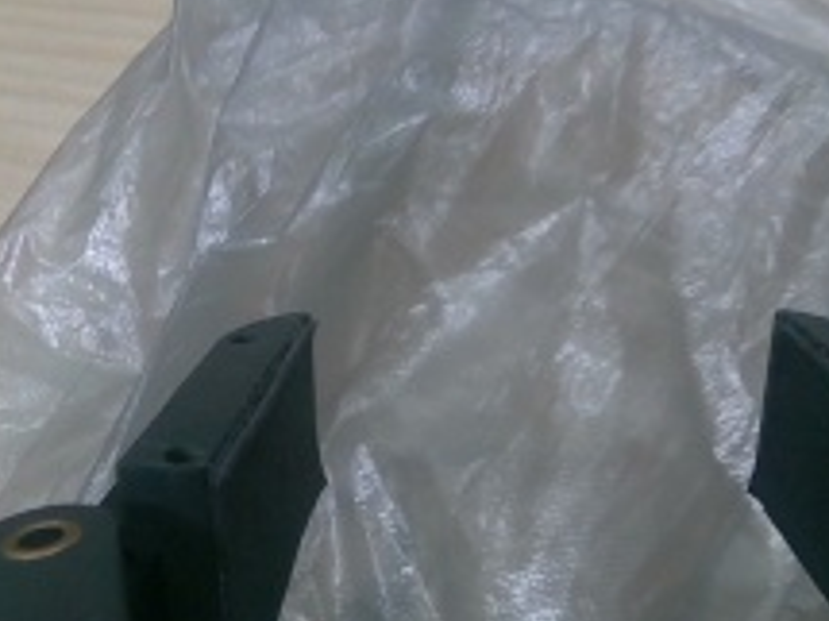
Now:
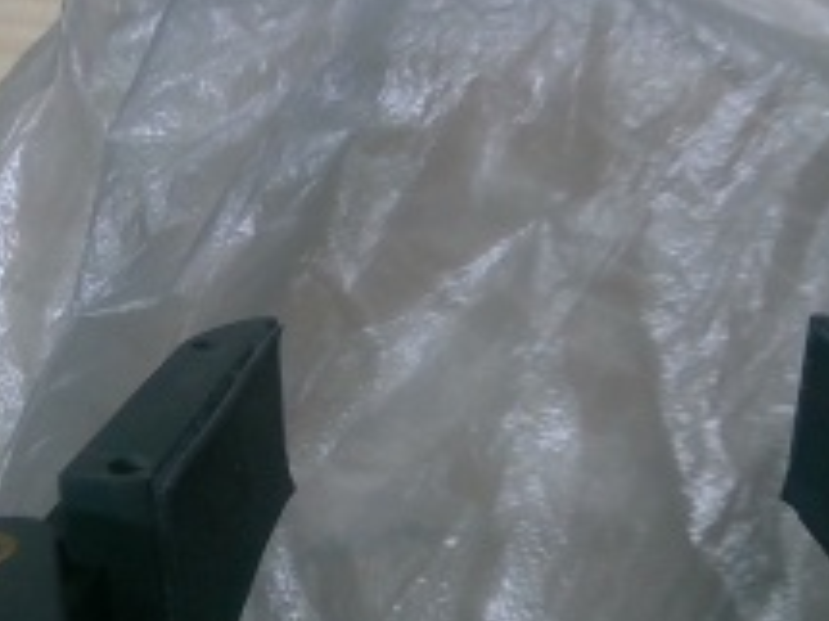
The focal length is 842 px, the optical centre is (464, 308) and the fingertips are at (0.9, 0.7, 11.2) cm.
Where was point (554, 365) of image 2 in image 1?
[597, 311]
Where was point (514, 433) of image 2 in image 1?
[564, 363]
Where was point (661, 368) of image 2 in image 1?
[689, 318]
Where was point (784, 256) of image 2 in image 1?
[794, 231]
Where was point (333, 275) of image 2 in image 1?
[409, 237]
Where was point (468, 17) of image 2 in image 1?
[526, 26]
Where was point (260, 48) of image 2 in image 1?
[343, 51]
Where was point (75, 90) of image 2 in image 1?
[184, 85]
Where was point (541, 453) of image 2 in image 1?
[587, 378]
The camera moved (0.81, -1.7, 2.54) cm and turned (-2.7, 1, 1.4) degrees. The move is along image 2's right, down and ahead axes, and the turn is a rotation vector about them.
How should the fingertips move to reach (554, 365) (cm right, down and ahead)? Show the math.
In image 1: (597, 311)
Lens distortion: small
Corrected for the turn = (597, 311) rotated by (2.7, -1, -1.4) degrees = (582, 268)
Disparity in y = 268 − 365 = -97 px
Pixels from centre = 268 − 308 = -40 px
Depth = (focal length × move down − pixels from centre × move ahead) ÷ disparity = (842 × (-1.7) − (-40) × 2.54) ÷ (-97) = (-1431.4 − (-101.6)) ÷ (-97) = -1329.8 ÷ (-97) = 13.7 cm
Right of the camera = (x − centre x) × depth ÷ focal length = (554 − 464) × 13.7 ÷ 842 = 1.5 cm
Down from the camera = (y − centre y) × depth ÷ focal length = (365 − 308) × 13.7 ÷ 842 = 0.9 cm
Offset = (right, down, depth) − fingertips = (1.5, 0.9, 13.7) − (0.9, 0.7, 11.2) = (0.6, 0.2, 2.5) cm
Is that point where the fingertips would close? no
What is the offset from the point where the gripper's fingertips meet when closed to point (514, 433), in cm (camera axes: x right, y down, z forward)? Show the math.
In image 1: (564, 363)
Lens distortion: small
Corrected for the turn = (564, 363) rotated by (2.7, -1, -1.4) degrees = (550, 321)
Disparity in y = 321 − 433 = -112 px
Pixels from centre = 321 − 308 = 13 px
Depth = (focal length × move down − pixels from centre × move ahead) ÷ disparity = (842 × (-1.7) − 13 × 2.54) ÷ (-112) = (-1431.4 − 33.02) ÷ (-112) = -1464.42 ÷ (-112) = 13.1 cm
Right of the camera = (x − centre x) × depth ÷ focal length = (514 − 464) × 13.1 ÷ 842 = 0.8 cm
Down from the camera = (y − centre y) × depth ÷ focal length = (433 − 308) × 13.1 ÷ 842 = 1.9 cm
Offset = (right, down, depth) − fingertips = (0.8, 1.9, 13.1) − (0.9, 0.7, 11.2) = (-0.1, 1.2, 1.9) cm
Is that point where the fingertips would close? maybe
